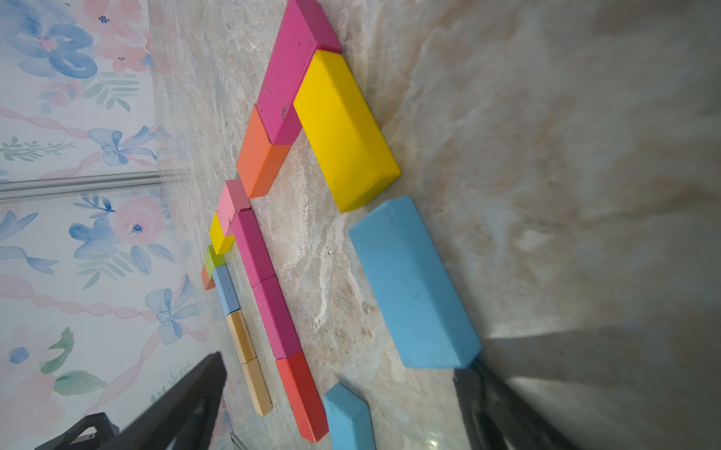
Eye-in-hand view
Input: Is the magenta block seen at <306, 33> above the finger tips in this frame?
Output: Yep.
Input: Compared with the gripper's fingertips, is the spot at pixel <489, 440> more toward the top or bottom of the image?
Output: Bottom.
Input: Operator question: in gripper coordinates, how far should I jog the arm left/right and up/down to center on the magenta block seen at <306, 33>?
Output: Left by 1.8 cm, up by 10.8 cm.
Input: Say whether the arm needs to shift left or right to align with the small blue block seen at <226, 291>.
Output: Left.
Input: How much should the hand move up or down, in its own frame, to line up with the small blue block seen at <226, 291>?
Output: Down by 13.3 cm.
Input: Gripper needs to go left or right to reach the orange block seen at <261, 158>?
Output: Left.
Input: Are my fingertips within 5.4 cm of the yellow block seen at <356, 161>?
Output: Nope.
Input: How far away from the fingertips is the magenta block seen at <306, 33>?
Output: Approximately 13.0 cm.
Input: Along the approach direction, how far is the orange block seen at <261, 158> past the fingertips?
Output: Approximately 10.3 cm.
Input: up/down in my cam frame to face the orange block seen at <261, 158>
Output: Up.
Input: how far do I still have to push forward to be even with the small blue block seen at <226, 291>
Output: Approximately 19.6 cm.
